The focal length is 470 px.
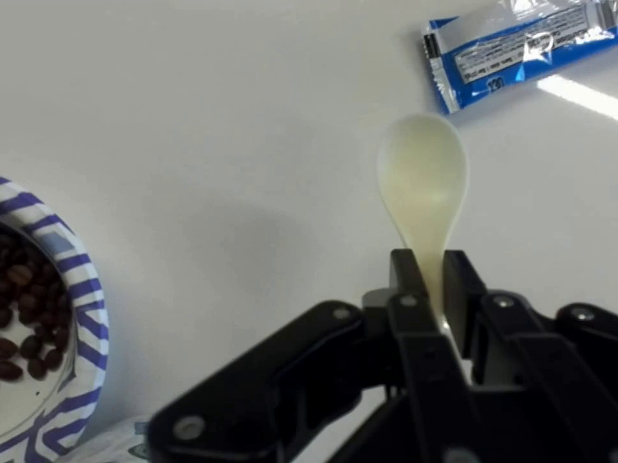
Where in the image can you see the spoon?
(423, 168)

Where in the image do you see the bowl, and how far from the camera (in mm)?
(81, 278), 199 mm

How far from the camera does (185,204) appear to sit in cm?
24.0

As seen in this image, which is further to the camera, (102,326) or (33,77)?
(33,77)

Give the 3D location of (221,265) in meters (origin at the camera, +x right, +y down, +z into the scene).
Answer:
(-0.044, 0.017, 0.239)

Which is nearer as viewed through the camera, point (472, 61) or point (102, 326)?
point (102, 326)

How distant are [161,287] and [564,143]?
22.8cm

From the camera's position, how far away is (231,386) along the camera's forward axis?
9.4cm

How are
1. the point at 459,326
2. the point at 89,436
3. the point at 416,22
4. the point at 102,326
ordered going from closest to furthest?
the point at 459,326 < the point at 102,326 < the point at 89,436 < the point at 416,22

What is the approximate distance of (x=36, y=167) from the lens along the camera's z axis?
23.6 centimetres

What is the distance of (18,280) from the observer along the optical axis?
0.718 feet

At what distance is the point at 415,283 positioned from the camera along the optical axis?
138 mm

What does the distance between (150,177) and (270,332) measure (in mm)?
98

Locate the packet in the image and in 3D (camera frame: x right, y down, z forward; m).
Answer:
(537, 50), at (0.120, -0.095, 0.240)

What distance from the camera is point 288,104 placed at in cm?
24.6

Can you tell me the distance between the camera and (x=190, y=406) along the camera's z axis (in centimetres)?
8.9

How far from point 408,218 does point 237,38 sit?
0.136m

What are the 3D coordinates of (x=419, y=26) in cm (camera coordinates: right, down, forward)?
(6.0, -11.1, 25.3)

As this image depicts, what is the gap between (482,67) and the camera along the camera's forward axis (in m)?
0.239

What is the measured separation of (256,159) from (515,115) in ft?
0.470
